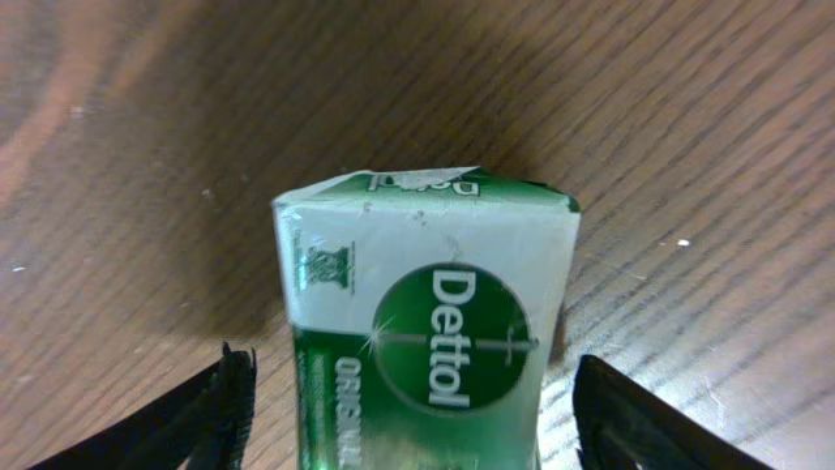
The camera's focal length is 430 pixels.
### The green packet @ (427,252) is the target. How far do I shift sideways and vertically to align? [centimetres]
0.3 cm to the right and 3.8 cm up

